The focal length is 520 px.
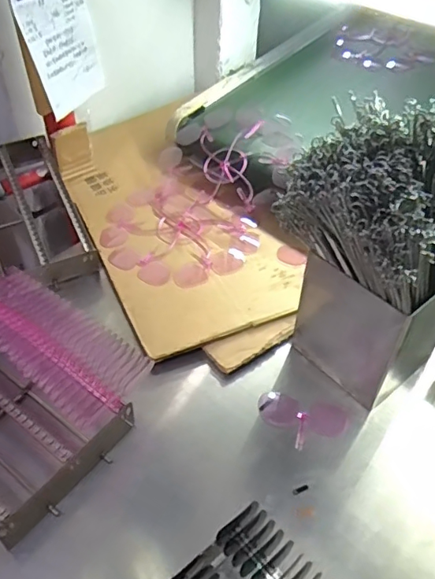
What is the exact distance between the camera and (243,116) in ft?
3.408

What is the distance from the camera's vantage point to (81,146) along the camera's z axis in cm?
101.6

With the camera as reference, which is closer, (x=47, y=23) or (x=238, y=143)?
(x=47, y=23)

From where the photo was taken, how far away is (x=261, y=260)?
2.929 ft

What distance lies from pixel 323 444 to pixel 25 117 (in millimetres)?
836

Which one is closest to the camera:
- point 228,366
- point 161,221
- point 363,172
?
point 363,172

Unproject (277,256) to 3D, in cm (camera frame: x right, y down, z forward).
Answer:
(10.5, -5.8, 90.7)

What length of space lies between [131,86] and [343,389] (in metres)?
0.781

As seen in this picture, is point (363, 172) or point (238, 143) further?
point (238, 143)

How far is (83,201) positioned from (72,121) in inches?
6.24

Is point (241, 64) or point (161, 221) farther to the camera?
point (241, 64)

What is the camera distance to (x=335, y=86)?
1147mm

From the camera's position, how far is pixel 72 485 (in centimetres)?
62.4

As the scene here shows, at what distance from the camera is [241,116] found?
103.7 cm

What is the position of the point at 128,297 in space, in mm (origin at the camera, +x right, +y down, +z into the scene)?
(-146, 13, 834)

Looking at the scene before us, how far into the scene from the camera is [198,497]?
837mm

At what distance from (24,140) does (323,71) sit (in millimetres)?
660

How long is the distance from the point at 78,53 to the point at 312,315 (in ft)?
1.971

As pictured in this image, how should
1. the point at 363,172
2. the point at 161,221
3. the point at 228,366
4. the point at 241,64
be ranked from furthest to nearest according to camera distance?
the point at 241,64 → the point at 161,221 → the point at 228,366 → the point at 363,172

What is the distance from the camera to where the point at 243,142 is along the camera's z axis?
1001mm

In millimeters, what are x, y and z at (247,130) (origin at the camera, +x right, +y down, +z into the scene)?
(57, -309, 1011)

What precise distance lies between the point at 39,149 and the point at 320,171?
0.688 meters

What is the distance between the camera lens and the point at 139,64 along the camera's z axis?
3.633ft
